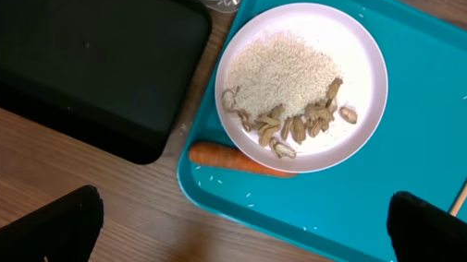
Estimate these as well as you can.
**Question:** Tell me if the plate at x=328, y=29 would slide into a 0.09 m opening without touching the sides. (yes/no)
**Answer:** no

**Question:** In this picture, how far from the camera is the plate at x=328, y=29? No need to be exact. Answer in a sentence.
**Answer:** It's roughly 0.33 m from the lens.

